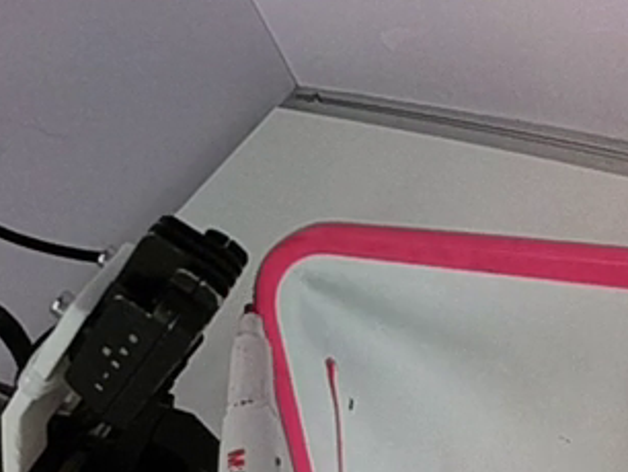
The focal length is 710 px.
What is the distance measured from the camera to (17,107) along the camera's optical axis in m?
0.557

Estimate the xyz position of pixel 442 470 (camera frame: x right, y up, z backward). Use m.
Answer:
(0.032, -0.057, -0.165)

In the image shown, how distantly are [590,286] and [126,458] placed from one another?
5.62 inches

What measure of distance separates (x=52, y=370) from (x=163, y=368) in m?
0.030

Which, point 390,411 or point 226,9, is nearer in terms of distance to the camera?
point 390,411

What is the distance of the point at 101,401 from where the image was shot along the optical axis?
16.9 cm

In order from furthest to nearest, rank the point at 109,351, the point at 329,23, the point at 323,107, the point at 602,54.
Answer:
the point at 323,107, the point at 329,23, the point at 602,54, the point at 109,351

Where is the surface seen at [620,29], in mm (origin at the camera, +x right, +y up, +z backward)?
(213, 140, -443)

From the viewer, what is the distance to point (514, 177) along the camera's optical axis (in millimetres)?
525

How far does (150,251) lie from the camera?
162 mm

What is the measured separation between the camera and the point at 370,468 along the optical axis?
0.588 feet

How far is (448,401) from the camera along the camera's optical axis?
155 millimetres

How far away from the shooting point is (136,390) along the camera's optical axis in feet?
0.544

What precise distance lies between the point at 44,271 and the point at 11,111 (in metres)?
0.150

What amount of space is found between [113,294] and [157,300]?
1.0 centimetres

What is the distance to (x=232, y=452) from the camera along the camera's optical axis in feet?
0.353

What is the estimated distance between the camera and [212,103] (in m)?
0.701

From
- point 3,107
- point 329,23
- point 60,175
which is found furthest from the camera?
point 329,23

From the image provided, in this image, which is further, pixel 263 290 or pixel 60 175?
pixel 60 175

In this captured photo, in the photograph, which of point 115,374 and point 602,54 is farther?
point 602,54

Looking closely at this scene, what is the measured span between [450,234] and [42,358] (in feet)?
0.334

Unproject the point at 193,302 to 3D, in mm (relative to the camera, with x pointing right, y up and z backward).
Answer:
(-28, -15, -161)

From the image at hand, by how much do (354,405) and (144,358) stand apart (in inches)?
2.07
